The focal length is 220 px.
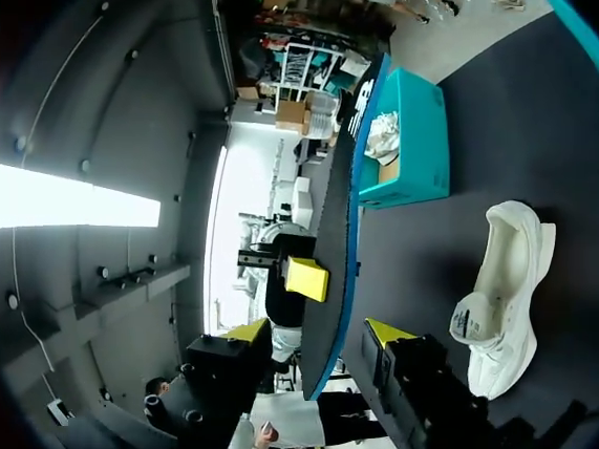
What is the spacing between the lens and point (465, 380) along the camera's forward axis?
0.23m

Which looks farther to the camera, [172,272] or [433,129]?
[172,272]

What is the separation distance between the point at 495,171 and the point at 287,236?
369 millimetres

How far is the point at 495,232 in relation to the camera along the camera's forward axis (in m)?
0.20

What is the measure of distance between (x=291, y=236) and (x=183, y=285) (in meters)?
5.18

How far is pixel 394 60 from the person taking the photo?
2.10 m

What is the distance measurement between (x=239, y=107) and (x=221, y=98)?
2.015 ft

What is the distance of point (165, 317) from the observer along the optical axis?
3952mm

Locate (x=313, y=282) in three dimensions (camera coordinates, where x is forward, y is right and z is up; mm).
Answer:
(146, 9, -40)

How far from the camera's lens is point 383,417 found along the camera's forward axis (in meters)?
0.42

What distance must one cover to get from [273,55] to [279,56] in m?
0.10

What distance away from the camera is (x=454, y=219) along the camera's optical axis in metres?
0.37

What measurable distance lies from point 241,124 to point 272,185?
6.322 feet

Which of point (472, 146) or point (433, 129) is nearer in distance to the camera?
point (472, 146)

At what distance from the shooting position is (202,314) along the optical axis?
4.49 metres

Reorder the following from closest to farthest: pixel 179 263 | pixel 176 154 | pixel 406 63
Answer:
pixel 406 63 < pixel 176 154 < pixel 179 263

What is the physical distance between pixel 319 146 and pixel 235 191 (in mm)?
2194

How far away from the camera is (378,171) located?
0.74 meters

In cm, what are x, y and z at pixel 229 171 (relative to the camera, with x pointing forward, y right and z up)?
(467.0, -157.8, 119.2)

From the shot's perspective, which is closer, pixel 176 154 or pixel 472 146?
pixel 472 146

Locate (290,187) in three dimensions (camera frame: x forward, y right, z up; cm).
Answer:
(417.5, -18.4, 71.2)

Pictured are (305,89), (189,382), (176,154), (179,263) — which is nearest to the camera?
(189,382)

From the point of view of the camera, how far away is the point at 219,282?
4587 millimetres
